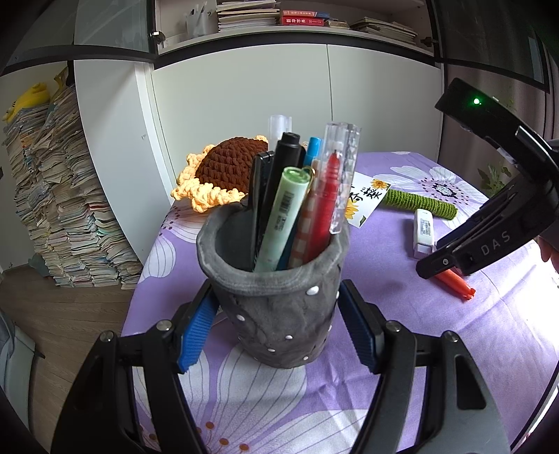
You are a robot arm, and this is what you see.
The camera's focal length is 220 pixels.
The depth of the spot at pixel (221,53) is 0.426 m.
The camera is separated from the spot at pixel (132,93) by 0.380 m.
The range offset of the spot at pixel (373,161) beyond the spot at pixel (336,197) is 0.335 m.
By my estimate, the spot at pixel (288,319) is 0.085 m from the camera.
From the lens, the spot at pixel (122,193) is about 0.537 m away.
